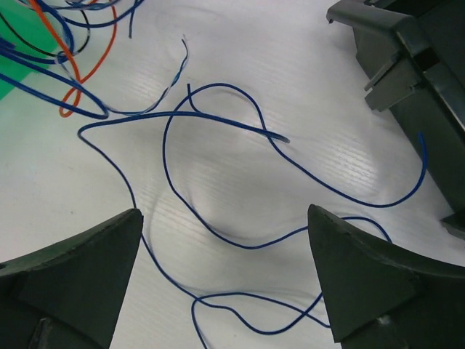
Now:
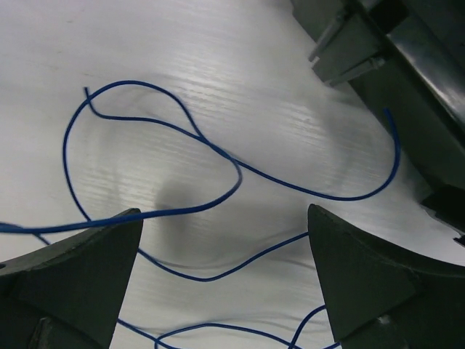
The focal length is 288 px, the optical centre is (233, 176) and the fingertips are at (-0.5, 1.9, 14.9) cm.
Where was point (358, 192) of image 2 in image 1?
[387, 201]
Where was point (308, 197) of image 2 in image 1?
[343, 200]
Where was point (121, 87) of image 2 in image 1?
[215, 88]
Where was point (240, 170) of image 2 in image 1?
[293, 168]
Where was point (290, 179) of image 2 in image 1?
[333, 184]
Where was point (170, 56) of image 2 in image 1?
[256, 74]
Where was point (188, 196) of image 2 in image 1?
[246, 181]
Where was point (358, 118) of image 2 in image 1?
[397, 143]
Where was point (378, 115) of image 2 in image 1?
[413, 142]
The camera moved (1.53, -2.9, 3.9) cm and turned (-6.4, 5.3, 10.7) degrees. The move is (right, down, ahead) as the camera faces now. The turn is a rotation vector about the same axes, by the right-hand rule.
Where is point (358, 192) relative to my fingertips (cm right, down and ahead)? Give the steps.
Match in image 1: (387, 201)
Lens distortion: small
Corrected for the turn = (387, 201) rotated by (6.4, -5.3, -10.7) degrees = (354, 143)
Disparity in y = 143 - 192 = -49 px
Pixels from centre = 143 - 176 = -33 px
Depth = (focal length · move down - pixels from centre · move ahead) / disparity = (288 · (-2.9) - (-33) · 3.9) / (-49) = (-835.2 - (-128.7)) / (-49) = -706.5 / (-49) = 14.4 cm
Right of the camera = (x - centre x) · depth / focal length = (358 - 233) · 14.4 / 288 = 6.2 cm
Down from the camera = (y - centre y) · depth / focal length = (192 - 176) · 14.4 / 288 = 0.8 cm
From the fingertips = (right, down, depth) - fingertips = (6.2, 0.8, 14.4) - (-0.5, 1.9, 14.9) = (6.7, -1.1, -0.5) cm
Would closing now pinch that exact spot? no
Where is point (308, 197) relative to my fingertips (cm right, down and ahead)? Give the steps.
Match in image 1: (343, 200)
Lens distortion: small
Corrected for the turn = (343, 200) rotated by (6.4, -5.3, -10.7) degrees = (313, 150)
Disparity in y = 150 - 197 = -47 px
Pixels from centre = 150 - 176 = -26 px
Depth = (focal length · move down - pixels from centre · move ahead) / disparity = (288 · (-2.9) - (-26) · 3.9) / (-47) = (-835.2 - (-101.4)) / (-47) = -733.8 / (-47) = 15.6 cm
Right of the camera = (x - centre x) · depth / focal length = (308 - 233) · 15.6 / 288 = 4.1 cm
Down from the camera = (y - centre y) · depth / focal length = (197 - 176) · 15.6 / 288 = 1.1 cm
From the fingertips = (right, down, depth) - fingertips = (4.1, 1.1, 15.6) - (-0.5, 1.9, 14.9) = (4.6, -0.8, 0.7) cm
Would closing now pinch that exact spot? maybe
